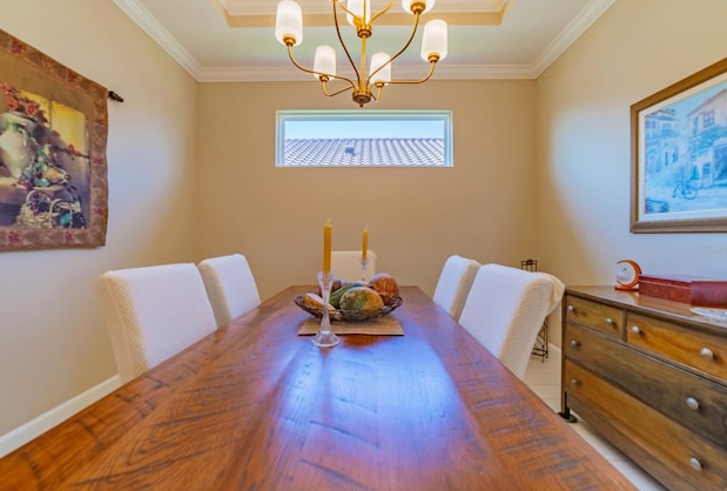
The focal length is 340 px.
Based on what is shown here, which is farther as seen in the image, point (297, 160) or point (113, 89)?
point (297, 160)

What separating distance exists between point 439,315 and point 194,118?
117 inches

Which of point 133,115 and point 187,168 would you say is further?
point 187,168

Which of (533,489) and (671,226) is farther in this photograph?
(671,226)

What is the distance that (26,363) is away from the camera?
166 cm

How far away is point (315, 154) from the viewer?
3222 millimetres

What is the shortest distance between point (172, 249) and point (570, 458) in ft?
9.87

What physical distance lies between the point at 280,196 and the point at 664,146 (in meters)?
2.75

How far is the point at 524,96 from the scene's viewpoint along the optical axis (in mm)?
3147

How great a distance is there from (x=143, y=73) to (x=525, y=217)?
334 centimetres

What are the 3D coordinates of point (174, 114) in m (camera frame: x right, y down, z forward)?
(-1.58, -1.09, 2.82)

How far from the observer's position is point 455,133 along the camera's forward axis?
315 cm

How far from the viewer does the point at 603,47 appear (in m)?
2.26

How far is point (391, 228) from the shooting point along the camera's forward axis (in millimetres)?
3153

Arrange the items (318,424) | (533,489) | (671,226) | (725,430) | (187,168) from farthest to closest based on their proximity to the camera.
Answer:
(187,168), (671,226), (725,430), (318,424), (533,489)

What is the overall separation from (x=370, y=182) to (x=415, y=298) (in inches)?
65.1

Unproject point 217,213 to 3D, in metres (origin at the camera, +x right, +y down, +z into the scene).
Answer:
(-1.38, -0.30, 3.19)

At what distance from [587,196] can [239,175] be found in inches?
115

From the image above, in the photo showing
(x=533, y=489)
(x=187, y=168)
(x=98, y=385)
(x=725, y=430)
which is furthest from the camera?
(x=187, y=168)

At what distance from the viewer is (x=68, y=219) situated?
1830 millimetres

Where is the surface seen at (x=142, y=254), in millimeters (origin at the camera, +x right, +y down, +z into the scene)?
(-1605, 65, 2440)

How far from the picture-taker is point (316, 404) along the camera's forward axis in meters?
0.61

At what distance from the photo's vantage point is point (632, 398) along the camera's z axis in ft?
4.64
